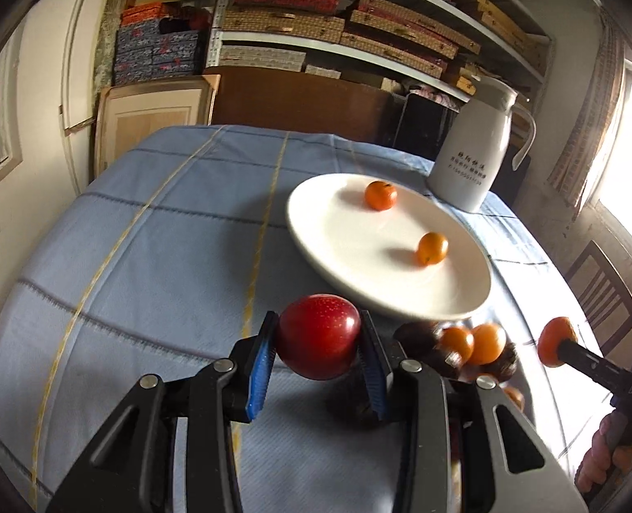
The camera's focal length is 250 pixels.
Q1. Distance of pixel (x=222, y=347) from the lens? I need it in millimeters. Number only.
A1. 169

Q2. Distance, the red apple at (x=318, y=337) to pixel (x=321, y=374)? I need it in millimeters. Number only.
A2. 18

Q3. How far apart are the blue tablecloth at (x=156, y=249) and the white plate at (x=386, y=249) in real space, point to point? I need it in millimeters. Number only.
A3. 256

Q4. Checking: how far is the red apple at (x=318, y=337) from my camera right now? I need it in millimeters. Number only.
A4. 97

